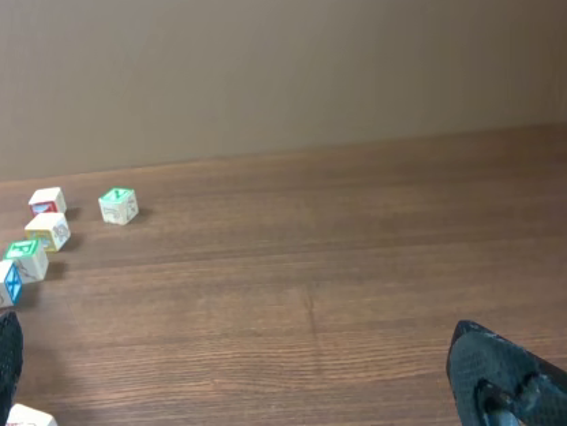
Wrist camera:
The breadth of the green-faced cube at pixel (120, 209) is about 3.9 cm.
